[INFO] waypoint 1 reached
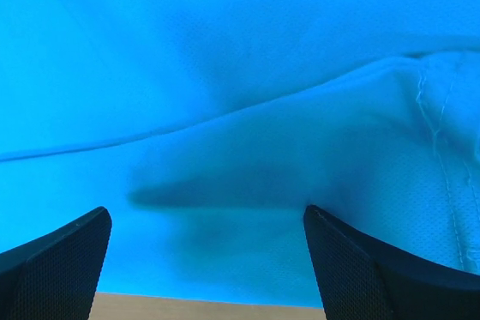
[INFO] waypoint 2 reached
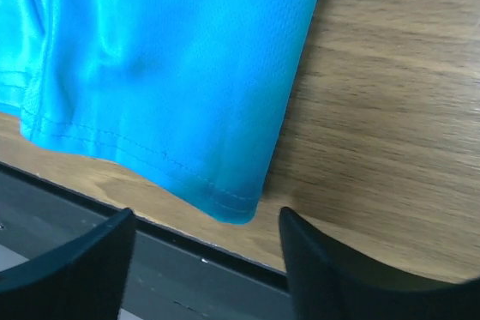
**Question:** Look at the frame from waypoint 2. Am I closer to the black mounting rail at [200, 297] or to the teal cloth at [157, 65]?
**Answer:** The teal cloth

